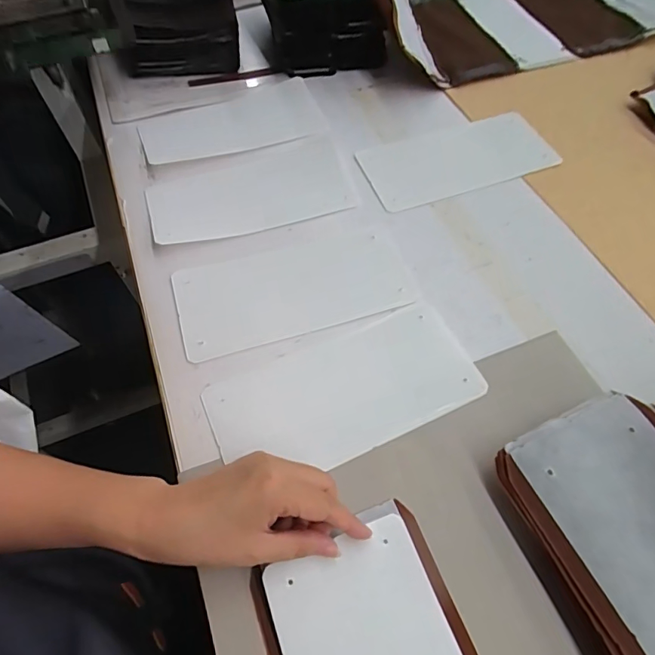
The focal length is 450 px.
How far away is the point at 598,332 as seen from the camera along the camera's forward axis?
431 millimetres

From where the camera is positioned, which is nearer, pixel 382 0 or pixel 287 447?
pixel 287 447

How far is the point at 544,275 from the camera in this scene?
472mm

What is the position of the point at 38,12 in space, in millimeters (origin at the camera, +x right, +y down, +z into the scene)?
(-313, -341, 491)

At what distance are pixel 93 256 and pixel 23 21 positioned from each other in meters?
0.282

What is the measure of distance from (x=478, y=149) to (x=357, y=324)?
303mm

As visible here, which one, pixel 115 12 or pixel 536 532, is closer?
pixel 536 532

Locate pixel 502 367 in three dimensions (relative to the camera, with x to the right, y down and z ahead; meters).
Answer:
(0.160, 0.037, 0.413)

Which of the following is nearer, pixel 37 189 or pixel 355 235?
pixel 355 235

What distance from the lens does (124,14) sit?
1.861ft

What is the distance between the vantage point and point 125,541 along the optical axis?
292 millimetres

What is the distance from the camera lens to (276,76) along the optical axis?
2.145 ft

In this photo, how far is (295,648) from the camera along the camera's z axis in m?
0.303

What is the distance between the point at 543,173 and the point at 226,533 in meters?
0.523

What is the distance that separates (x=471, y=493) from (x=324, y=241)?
28.8 centimetres

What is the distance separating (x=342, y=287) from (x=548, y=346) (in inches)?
8.03

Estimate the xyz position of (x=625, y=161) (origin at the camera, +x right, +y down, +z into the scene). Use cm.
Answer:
(36.3, -20.3, 55.3)

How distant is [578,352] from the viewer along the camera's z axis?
0.418 m

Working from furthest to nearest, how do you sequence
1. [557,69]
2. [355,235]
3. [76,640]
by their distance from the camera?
1. [557,69]
2. [355,235]
3. [76,640]

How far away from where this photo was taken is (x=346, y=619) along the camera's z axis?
1.026 feet

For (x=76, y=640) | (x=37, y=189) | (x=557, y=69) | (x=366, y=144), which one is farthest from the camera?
(x=37, y=189)

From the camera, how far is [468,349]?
426mm

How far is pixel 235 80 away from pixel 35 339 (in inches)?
20.28
